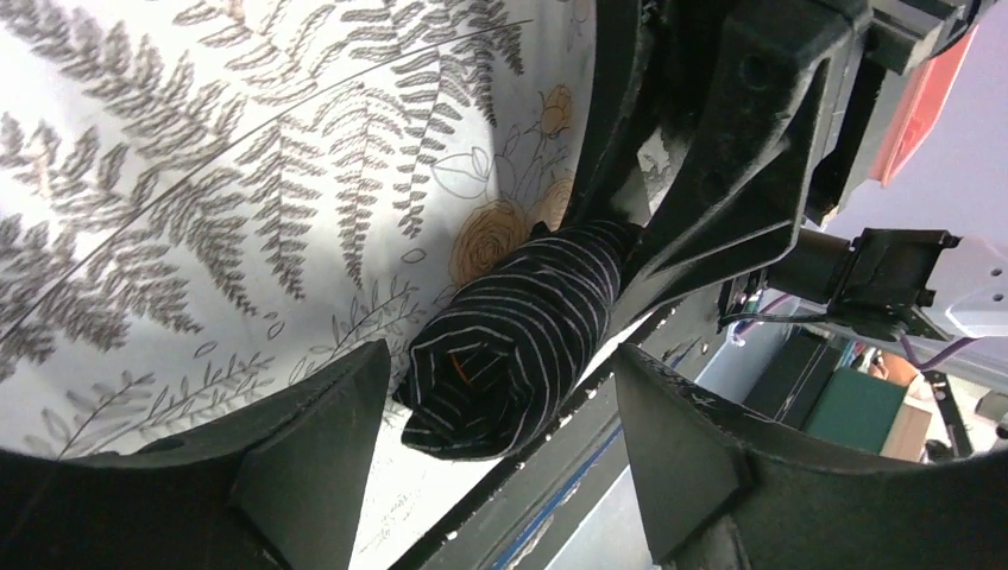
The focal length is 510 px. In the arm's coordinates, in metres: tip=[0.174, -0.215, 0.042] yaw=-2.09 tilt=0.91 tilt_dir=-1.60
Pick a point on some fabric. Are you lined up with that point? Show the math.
Fabric: at (502, 353)
Going straight down, the gripper lands at: (498, 354)
Gap right in the image ≈ -0.009 m
Gap up in the image ≈ 0.009 m
Image right, in the arm's axes = (cos(yaw), sin(yaw)) = (cos(-2.09), sin(-2.09)) = (-0.496, -0.868)
Image up, in the arm's axes = (-sin(yaw), cos(yaw)) = (0.868, -0.496)
Move = gap right × image right + gap up × image up = -0.009 × (-0.496, -0.868) + 0.009 × (0.868, -0.496) = (0.012, 0.003) m
Goal = tip + move = (0.174, -0.215) + (0.012, 0.003) = (0.186, -0.212) m
Distance to move = √(0.012² + 0.003²) = 0.012 m
Lined up (within 0.02 m)? 0.012 < 0.02, so yes
